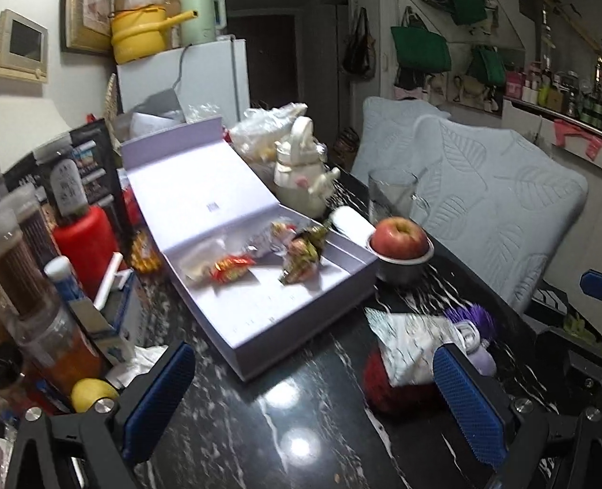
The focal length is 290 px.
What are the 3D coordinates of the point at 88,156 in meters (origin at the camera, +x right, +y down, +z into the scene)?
(-0.352, -0.150, 0.373)

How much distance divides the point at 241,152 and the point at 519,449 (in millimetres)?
608

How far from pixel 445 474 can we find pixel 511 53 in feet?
8.560

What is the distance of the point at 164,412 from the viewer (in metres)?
0.077

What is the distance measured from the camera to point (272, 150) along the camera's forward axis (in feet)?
2.006

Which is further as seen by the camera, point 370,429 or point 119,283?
point 119,283

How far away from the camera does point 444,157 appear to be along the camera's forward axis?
58.6 cm

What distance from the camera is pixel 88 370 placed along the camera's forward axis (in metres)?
0.250

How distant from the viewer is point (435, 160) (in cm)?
60.5

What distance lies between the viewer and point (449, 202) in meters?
0.577

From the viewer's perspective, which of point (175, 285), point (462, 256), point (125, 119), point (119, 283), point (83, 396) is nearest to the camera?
point (83, 396)

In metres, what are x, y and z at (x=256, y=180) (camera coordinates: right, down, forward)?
(-0.083, -0.120, 0.532)

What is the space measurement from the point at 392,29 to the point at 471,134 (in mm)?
1570

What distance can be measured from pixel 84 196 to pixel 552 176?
75.0cm

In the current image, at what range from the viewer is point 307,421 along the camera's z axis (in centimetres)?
24.5

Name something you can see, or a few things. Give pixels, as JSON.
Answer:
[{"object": "lemon", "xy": [92, 394]}]

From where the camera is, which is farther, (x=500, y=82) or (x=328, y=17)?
(x=328, y=17)

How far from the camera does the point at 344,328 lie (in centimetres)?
34.3
